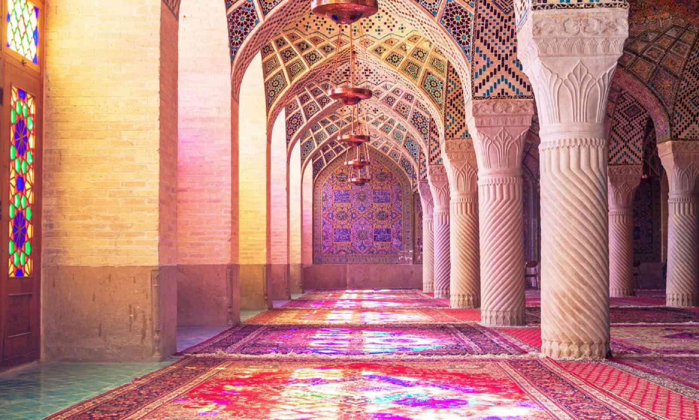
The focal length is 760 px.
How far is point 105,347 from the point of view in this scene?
20.0 feet

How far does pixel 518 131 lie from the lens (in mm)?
9328

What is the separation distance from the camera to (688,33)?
11250 mm

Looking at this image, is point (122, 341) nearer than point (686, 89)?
Yes

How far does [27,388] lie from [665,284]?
19910 millimetres

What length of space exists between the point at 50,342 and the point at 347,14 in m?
3.55

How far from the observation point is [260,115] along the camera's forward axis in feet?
41.6

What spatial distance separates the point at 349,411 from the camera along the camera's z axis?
13.2 ft

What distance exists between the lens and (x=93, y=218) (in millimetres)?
6227

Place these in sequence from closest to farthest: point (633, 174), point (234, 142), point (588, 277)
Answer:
point (588, 277) → point (234, 142) → point (633, 174)

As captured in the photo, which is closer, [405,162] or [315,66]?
[315,66]

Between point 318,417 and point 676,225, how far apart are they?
10246 millimetres

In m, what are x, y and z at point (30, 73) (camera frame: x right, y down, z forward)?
(-2.57, -1.10, 6.10)

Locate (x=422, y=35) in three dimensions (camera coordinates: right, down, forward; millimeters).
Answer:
(1112, -2668, 11562)

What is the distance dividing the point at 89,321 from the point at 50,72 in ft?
6.86

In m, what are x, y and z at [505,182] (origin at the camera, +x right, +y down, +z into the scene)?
(1.89, -0.34, 9.16)

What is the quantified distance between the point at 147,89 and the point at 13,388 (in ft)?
8.78

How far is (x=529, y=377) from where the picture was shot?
517 cm

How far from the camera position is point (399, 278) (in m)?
22.7

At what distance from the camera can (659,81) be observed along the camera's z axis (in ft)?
40.0

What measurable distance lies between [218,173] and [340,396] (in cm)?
568

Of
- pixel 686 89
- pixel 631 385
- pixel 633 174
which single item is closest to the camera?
pixel 631 385
